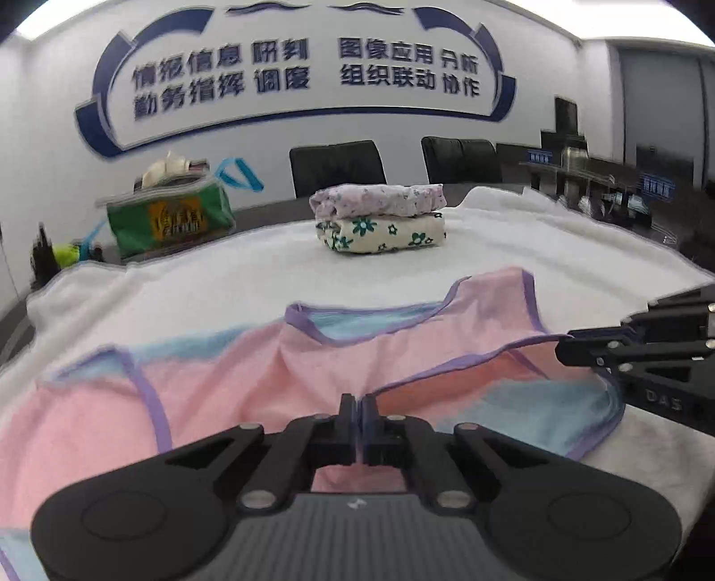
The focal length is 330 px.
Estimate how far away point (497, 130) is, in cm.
272.4
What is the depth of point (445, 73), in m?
2.32
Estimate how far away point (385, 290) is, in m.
0.36
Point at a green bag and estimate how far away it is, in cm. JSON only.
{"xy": [160, 216], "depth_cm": 58.1}
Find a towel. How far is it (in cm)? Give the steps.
Position in the image: (363, 234)
Endpoints: (380, 216), (382, 252)
Apparent size = √((382 - 380)² + (252 - 216)²) = 36 px
Physical size ≈ 5.1 cm
Distance = focal length · physical size / apparent size = 330 · 5.1 / 36 = 46.7 cm
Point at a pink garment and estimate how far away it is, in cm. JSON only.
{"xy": [281, 372], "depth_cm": 23.4}
